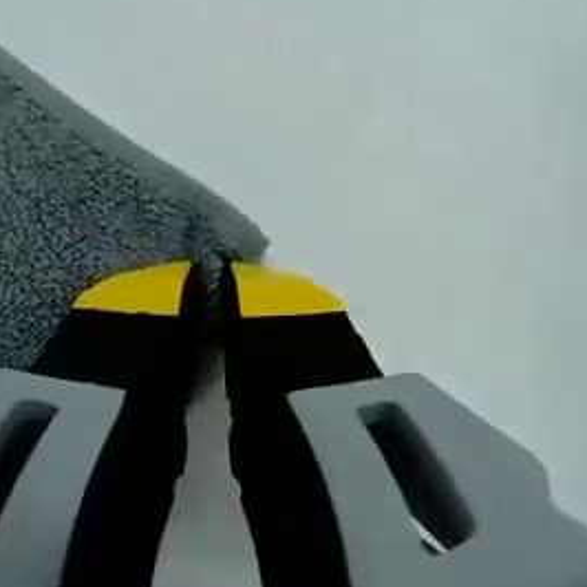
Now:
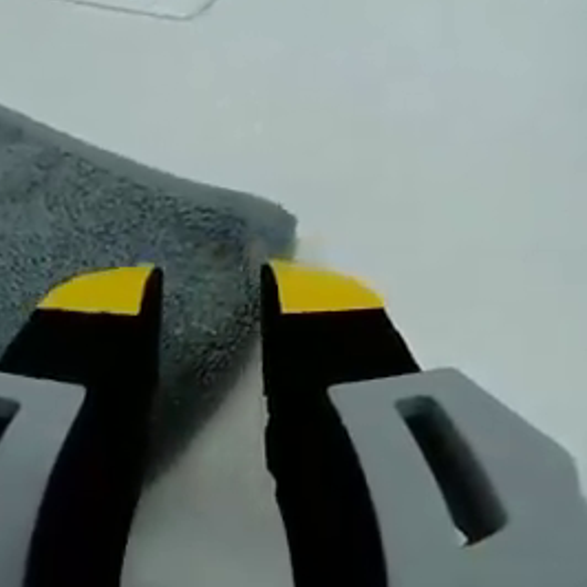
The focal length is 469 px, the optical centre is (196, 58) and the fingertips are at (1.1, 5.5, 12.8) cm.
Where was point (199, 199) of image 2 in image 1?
[166, 188]
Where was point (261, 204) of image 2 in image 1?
[230, 213]
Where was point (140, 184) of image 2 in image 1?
[97, 148]
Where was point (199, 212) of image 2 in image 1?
[164, 205]
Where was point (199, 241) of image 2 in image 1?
[159, 240]
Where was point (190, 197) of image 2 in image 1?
[156, 182]
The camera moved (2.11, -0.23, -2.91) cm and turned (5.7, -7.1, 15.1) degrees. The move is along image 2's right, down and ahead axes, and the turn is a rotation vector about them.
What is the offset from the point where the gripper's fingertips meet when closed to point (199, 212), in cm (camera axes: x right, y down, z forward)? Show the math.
Same point in image 1: (164, 205)
Lens distortion: small
With the camera's turn undone = (164, 205) rotated by (-5.7, 7.1, -15.1) degrees = (269, 254)
Parallax in x = 269 - 199 = 70 px
Pixels from centre = 269 - 196 = 73 px
Depth = (focal length × move right - pixels from centre × move ahead) / parallax = (469 × 2.11 - 73 × (-2.91)) / 70 = (989.59 - (-212.43)) / 70 = 1202.02 / 70 = 17.2 cm
Right of the camera ≈ 0.1 cm
Down from the camera ≈ 5.9 cm
Offset = (right, down, depth) - fingertips = (0.1, 5.9, 17.2) - (1.1, 5.5, 12.8) = (-1.0, 0.4, 4.4) cm
Is that point where the fingertips would close? no
